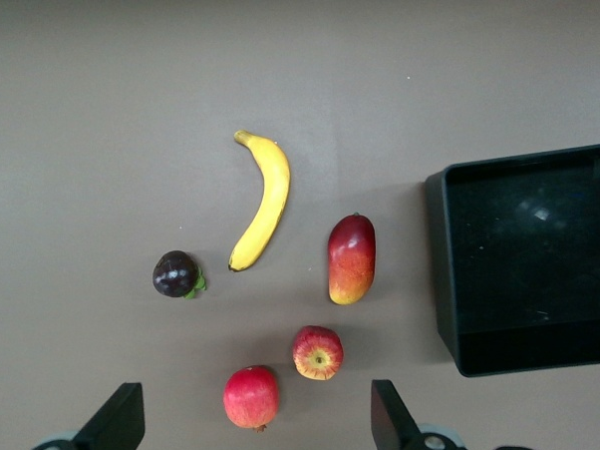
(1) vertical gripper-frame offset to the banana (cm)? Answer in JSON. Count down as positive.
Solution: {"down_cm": -14.2}
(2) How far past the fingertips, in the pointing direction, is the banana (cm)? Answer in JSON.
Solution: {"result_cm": 35.1}
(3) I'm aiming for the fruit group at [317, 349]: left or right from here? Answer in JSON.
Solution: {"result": "right"}
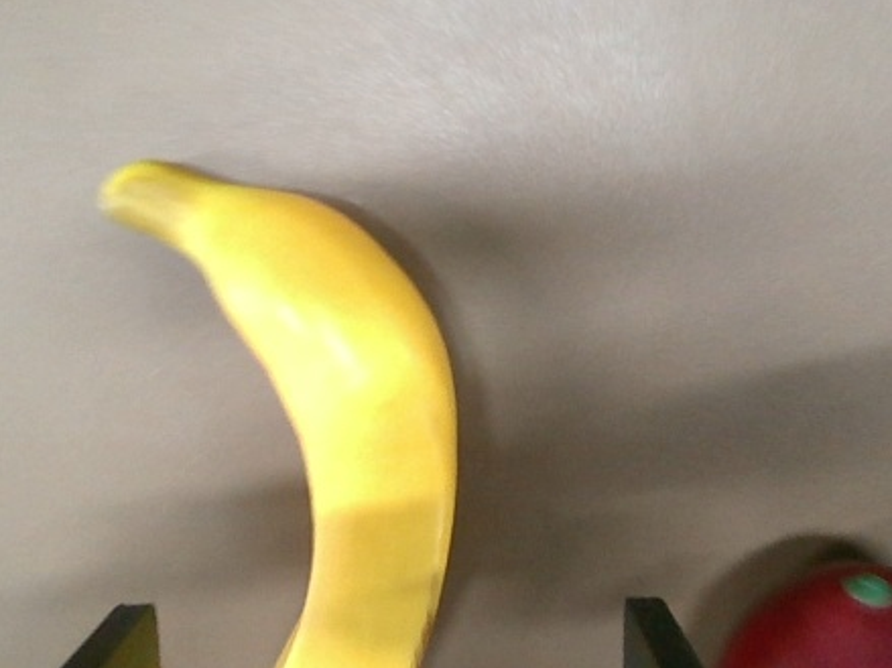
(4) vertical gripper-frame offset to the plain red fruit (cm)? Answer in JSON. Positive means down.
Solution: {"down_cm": 0.9}
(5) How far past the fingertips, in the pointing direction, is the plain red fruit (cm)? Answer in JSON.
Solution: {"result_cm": 0.6}
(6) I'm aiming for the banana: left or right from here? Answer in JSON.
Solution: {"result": "left"}
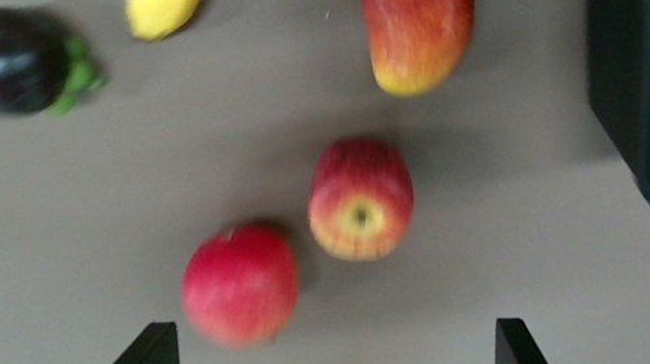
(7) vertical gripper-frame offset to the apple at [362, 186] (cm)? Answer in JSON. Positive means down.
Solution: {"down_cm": -1.6}
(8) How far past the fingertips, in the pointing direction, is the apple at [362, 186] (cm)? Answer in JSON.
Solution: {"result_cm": 15.3}
